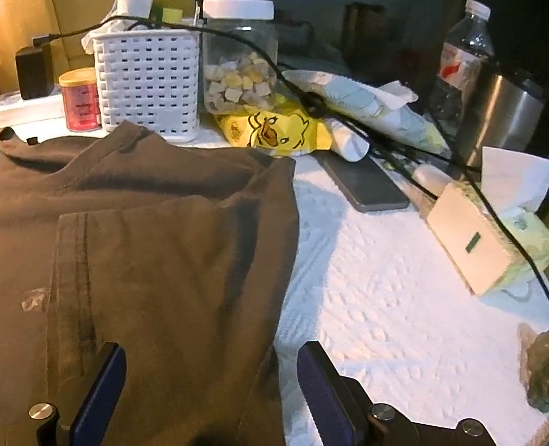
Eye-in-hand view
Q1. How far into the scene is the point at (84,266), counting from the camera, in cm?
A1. It's 17.1 cm away.

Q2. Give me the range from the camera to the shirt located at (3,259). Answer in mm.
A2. Maybe 160 mm.

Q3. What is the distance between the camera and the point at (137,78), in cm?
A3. 25.5 cm, roughly.

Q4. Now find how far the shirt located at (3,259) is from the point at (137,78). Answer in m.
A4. Estimated: 0.189 m.

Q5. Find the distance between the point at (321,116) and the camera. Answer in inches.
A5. 11.8 in, roughly.

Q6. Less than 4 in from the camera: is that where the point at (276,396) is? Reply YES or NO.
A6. NO

